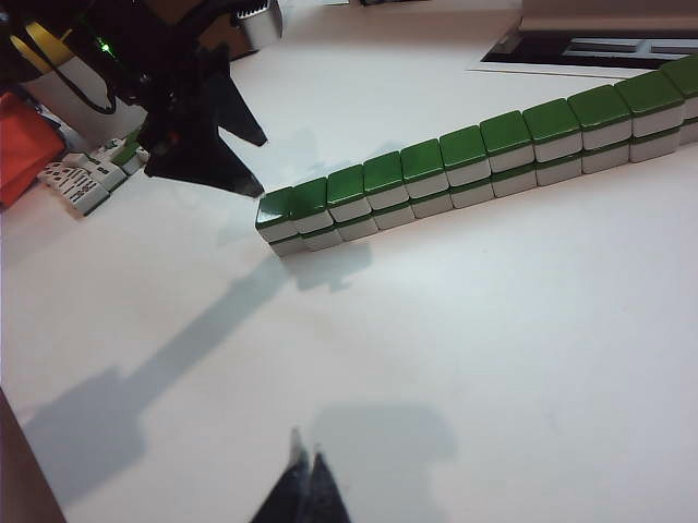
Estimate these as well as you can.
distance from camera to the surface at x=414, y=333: 34.5 cm
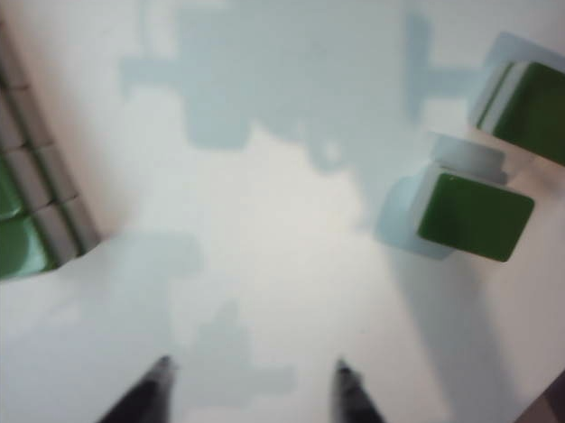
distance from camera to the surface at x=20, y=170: 21.2 cm
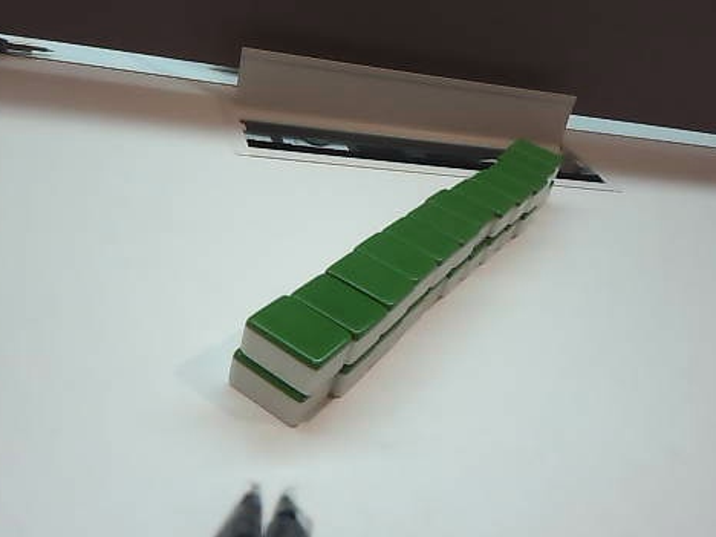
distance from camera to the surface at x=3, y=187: 44.6 cm
